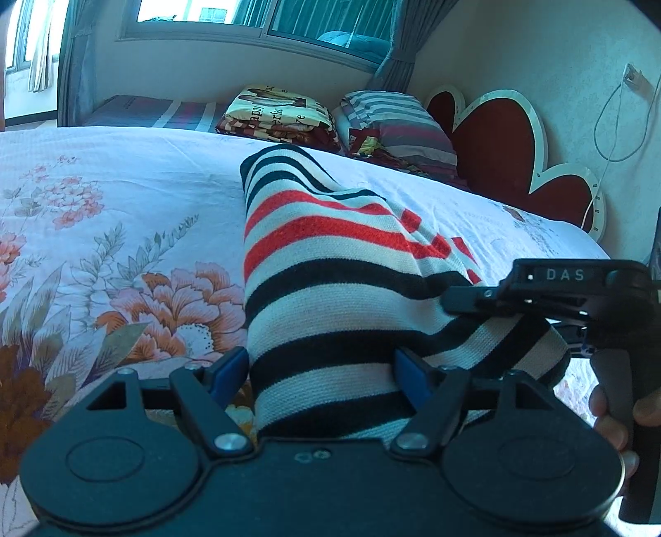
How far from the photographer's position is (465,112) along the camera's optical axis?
142.9 centimetres

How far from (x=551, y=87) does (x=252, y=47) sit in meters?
1.590

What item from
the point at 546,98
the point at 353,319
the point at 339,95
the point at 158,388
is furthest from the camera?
the point at 339,95

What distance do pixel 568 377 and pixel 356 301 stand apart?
0.997 feet

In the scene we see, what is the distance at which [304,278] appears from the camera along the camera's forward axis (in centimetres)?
15.2

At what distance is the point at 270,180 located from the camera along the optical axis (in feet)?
0.726

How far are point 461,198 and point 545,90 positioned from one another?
1244 mm

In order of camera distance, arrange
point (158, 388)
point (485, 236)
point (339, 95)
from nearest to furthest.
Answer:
point (158, 388), point (485, 236), point (339, 95)

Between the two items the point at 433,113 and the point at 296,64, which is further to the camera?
the point at 433,113

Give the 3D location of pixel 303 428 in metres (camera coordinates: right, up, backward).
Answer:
(-0.007, -0.058, -0.112)

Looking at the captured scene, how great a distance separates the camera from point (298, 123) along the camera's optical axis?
1.094 metres

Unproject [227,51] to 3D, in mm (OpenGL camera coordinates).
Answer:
(-523, 1261, -1289)

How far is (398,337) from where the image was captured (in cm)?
14.7

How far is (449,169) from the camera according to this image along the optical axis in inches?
51.52

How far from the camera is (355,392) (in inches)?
4.78

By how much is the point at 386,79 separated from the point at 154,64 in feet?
4.494

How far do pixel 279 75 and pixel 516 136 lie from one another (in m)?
1.303

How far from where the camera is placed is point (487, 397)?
8.6cm

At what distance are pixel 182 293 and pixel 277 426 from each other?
127 millimetres

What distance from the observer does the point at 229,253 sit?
24.5 cm

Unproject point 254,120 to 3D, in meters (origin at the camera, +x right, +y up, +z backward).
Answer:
(-0.262, 0.621, -1.065)

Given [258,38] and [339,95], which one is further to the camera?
[339,95]

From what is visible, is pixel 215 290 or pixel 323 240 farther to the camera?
pixel 215 290
